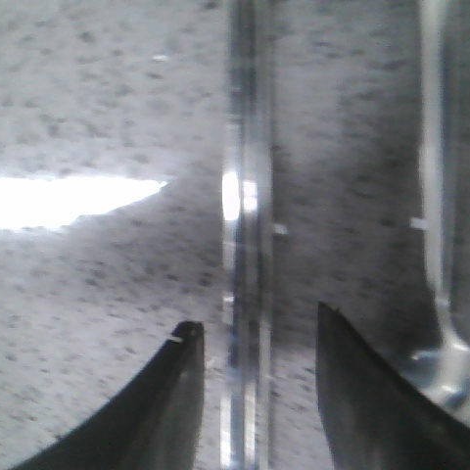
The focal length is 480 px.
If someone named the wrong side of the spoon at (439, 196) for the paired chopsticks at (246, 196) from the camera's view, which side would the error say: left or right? Right.
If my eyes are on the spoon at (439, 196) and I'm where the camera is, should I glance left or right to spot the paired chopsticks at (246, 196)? Left.
